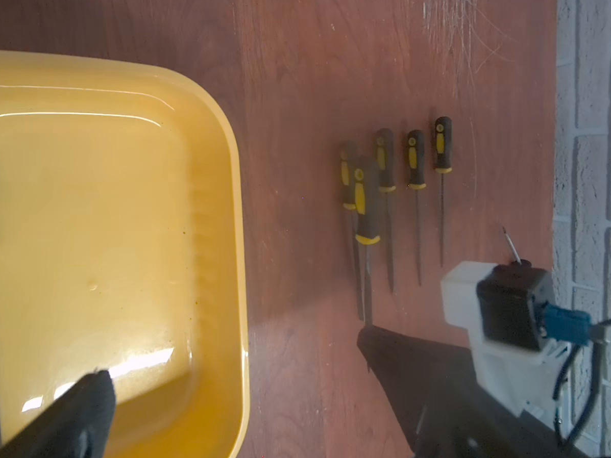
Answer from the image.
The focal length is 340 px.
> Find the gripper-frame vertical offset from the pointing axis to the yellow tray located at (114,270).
For the arm to point straight at the yellow tray located at (114,270), its up/down shift in the tool frame is 2.7 inches down.
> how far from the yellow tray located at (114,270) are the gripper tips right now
The gap between the jaw tips and the yellow tray is about 7.2 inches.
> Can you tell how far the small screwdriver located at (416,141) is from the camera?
The small screwdriver located at (416,141) appears at a camera distance of 14.8 inches.
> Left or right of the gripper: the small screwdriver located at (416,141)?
To line up with the small screwdriver located at (416,141), the gripper must shift right.
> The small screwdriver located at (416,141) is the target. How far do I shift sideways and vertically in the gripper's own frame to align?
The alignment correction needed for the small screwdriver located at (416,141) in the gripper frame is 6.1 inches to the right and 1.7 inches down.
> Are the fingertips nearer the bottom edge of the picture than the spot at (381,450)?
No.
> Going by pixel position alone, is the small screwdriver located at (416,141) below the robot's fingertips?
No.
